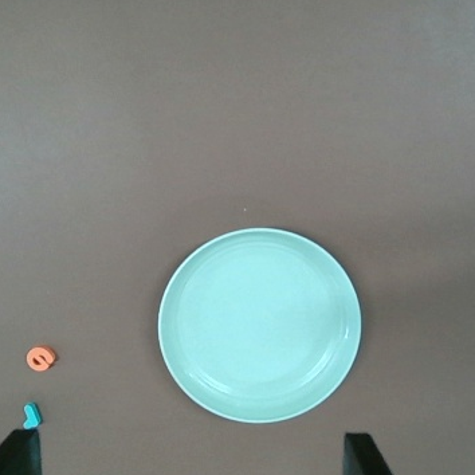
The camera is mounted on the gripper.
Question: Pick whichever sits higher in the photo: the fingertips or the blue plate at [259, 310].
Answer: The blue plate at [259, 310] is higher in the photo.

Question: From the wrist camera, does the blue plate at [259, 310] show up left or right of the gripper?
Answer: Right, I think.

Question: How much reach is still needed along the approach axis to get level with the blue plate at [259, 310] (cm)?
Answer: About 36 centimeters.

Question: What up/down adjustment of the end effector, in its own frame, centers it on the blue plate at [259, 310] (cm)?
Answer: Go 4 centimeters down.

